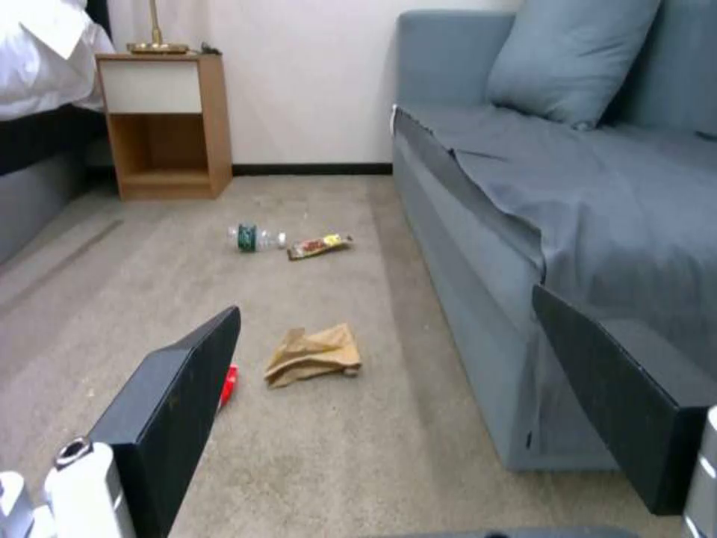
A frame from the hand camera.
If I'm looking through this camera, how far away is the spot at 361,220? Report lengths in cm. 140.8 centimetres
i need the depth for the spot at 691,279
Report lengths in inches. 15.8 inches
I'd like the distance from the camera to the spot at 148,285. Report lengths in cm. 101.4 centimetres
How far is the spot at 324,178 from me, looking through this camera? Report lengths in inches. 73.4 inches
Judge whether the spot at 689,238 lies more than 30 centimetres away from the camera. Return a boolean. True
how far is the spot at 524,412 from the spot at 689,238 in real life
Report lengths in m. 0.244 metres
